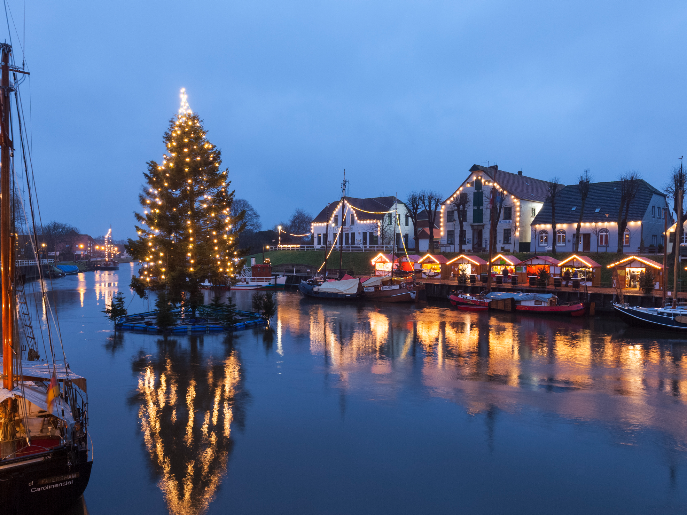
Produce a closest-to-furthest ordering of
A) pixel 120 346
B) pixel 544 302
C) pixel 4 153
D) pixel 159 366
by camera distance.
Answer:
pixel 4 153 < pixel 159 366 < pixel 120 346 < pixel 544 302

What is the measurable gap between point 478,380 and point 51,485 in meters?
13.5

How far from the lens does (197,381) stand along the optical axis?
16.4 m

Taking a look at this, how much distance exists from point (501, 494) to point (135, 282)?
21.5 metres

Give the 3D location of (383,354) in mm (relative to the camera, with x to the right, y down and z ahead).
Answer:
(1726, 4215, 21879)

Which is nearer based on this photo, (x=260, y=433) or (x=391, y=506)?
(x=391, y=506)

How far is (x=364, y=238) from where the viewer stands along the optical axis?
67030 millimetres

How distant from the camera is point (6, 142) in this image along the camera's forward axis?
8.25 m

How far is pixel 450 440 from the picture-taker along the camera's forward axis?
39.7 feet

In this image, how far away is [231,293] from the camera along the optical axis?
169 feet

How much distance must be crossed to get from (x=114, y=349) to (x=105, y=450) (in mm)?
11217

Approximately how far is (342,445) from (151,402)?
6.08 m

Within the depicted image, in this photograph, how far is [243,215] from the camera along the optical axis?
2669cm

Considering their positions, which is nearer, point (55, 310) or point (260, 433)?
point (260, 433)

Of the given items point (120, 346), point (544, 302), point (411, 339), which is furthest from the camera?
point (544, 302)

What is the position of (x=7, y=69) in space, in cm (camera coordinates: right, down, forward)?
(-623, -349, 903)

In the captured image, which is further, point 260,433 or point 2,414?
point 260,433

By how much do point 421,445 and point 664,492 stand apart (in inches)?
187

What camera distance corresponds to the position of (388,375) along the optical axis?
59.4 ft

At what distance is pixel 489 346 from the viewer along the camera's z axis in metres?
23.8

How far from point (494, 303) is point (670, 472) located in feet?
89.0

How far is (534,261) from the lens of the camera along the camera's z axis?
42.6 meters

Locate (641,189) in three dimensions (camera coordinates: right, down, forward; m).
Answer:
(28.51, -6.56, 49.14)
